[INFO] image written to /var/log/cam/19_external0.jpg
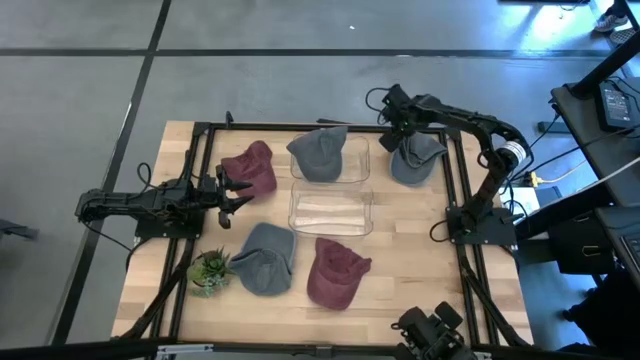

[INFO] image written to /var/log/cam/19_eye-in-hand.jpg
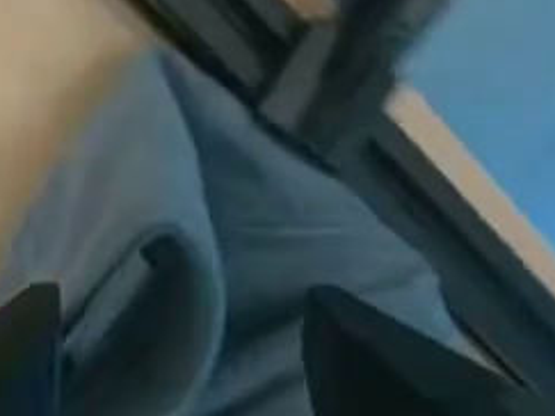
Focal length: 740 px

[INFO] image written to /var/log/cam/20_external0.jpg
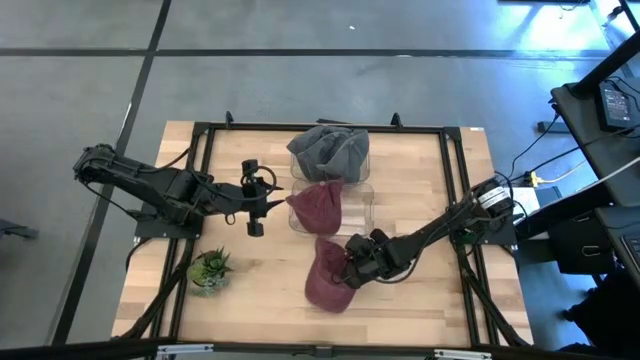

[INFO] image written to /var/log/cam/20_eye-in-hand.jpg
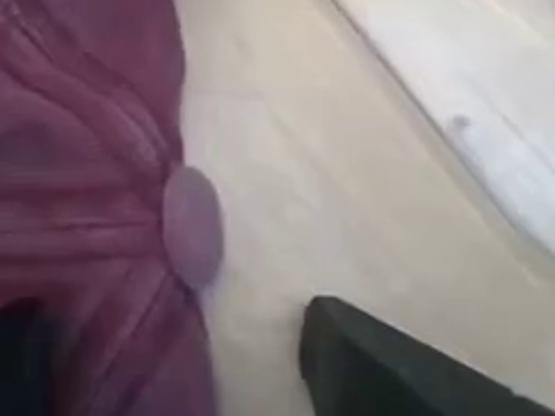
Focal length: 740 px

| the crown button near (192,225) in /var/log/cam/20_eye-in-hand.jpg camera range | 0.114m. |
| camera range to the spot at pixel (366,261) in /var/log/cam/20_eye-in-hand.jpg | 0.119m. |
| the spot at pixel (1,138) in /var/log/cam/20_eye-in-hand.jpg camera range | 0.107m. |
